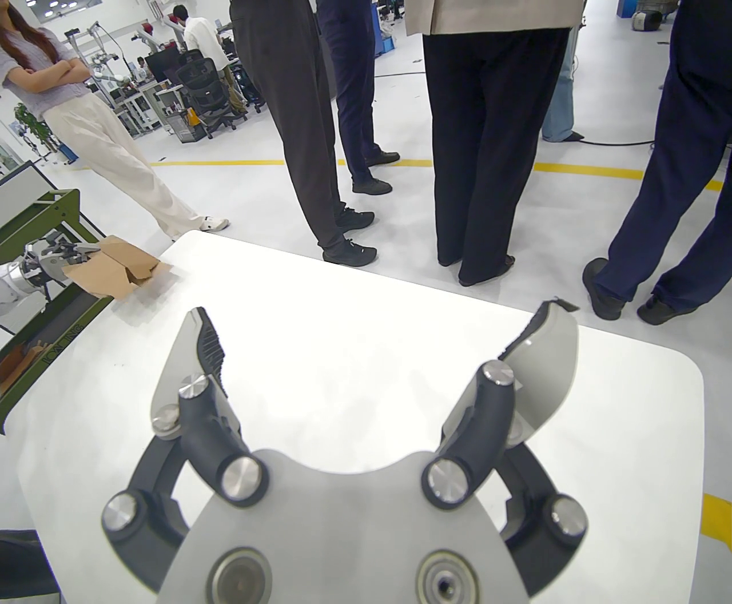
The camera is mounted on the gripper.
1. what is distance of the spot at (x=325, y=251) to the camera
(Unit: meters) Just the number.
1.34
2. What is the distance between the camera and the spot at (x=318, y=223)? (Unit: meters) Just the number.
1.19
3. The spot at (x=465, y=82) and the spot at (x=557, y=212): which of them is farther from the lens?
spot at (x=557, y=212)
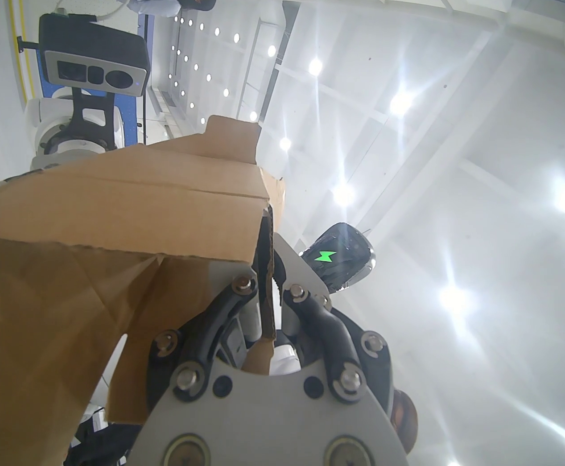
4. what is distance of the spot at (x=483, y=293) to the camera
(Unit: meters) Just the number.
3.32
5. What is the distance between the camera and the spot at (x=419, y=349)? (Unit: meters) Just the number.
3.81
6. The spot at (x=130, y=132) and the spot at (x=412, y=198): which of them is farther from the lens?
spot at (x=412, y=198)
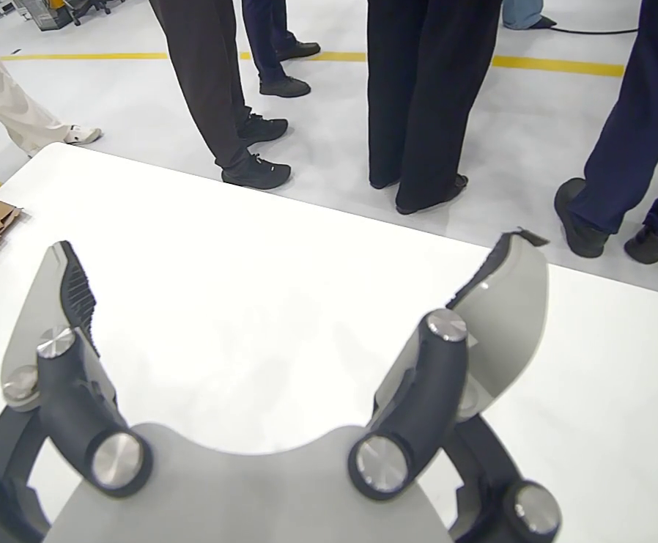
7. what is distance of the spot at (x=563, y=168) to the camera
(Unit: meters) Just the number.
1.24
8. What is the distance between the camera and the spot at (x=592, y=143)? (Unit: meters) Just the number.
1.28
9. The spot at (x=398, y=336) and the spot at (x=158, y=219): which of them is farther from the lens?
spot at (x=158, y=219)
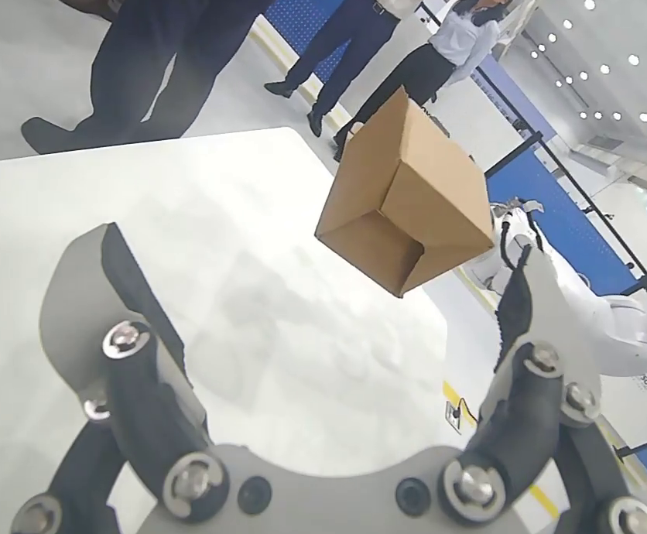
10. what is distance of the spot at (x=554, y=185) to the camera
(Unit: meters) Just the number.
2.70
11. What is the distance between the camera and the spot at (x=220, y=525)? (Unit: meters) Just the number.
0.06
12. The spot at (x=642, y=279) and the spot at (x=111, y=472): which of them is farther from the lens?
spot at (x=642, y=279)
